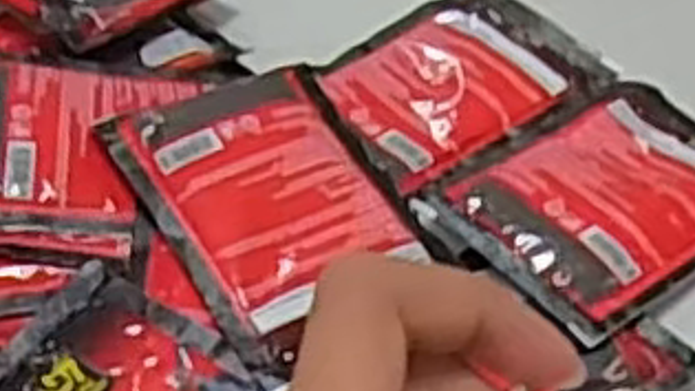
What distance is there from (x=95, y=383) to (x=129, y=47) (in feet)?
0.46

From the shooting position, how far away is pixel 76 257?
1.219 ft

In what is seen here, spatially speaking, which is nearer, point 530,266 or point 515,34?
point 530,266

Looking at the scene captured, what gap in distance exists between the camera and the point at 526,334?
25.5 cm

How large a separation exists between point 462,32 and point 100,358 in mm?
180

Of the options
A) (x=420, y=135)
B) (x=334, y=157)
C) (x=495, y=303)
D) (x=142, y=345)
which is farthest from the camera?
(x=420, y=135)

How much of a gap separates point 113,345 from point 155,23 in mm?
141

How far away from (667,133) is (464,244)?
3.25 inches

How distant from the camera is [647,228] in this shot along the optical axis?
15.39 inches

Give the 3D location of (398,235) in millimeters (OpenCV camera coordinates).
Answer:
(13, 11, 375)

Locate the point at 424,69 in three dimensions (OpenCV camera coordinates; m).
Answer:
(0.024, -0.040, 0.448)

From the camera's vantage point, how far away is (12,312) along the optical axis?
0.36 metres

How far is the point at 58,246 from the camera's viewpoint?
37.3 centimetres

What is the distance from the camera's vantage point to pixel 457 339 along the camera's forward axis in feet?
0.81

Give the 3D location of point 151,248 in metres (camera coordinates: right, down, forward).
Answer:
(-0.053, 0.014, 0.371)

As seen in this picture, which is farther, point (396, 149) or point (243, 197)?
point (396, 149)

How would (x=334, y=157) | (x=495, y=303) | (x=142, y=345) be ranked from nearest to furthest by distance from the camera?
(x=495, y=303), (x=142, y=345), (x=334, y=157)

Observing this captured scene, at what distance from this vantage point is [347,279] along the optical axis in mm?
238

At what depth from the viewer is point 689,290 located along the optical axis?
0.39 metres

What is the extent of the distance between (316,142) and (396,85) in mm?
62

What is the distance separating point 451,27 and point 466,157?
6.2cm

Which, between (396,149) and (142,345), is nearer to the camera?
(142,345)

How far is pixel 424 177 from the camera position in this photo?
0.41 meters
